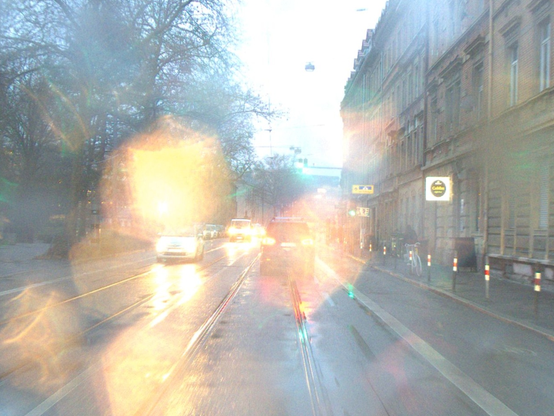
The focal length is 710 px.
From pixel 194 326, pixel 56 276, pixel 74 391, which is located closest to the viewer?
pixel 74 391

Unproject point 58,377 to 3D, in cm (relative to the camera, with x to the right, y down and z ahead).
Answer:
(-213, 158, 700)

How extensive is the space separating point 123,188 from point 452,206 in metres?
44.0

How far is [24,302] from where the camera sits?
1340 cm

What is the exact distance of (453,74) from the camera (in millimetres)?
29267

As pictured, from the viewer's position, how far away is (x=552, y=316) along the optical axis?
12726mm

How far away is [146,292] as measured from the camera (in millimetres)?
15900

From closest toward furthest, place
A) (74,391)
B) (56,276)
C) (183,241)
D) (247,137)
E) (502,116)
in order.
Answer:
1. (74,391)
2. (56,276)
3. (502,116)
4. (183,241)
5. (247,137)

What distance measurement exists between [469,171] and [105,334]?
19710mm

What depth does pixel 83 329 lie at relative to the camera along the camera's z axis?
10.2m

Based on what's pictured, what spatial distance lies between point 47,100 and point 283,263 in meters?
8.68

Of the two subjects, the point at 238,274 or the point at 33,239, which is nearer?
the point at 238,274

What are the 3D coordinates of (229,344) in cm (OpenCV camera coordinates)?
(-63, 170, 936)

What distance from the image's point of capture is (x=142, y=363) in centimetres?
796

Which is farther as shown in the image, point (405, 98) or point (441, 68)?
point (405, 98)

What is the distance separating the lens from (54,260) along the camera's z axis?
26507 mm

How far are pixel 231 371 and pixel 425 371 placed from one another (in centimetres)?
210

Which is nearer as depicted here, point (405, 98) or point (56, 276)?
point (56, 276)

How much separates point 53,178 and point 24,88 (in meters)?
44.4

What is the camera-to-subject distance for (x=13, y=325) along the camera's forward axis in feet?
34.6

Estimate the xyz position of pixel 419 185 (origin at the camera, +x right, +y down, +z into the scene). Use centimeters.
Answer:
(728, -111, 3621)

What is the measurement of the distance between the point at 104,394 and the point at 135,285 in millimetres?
11358

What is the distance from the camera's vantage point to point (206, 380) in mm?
7201
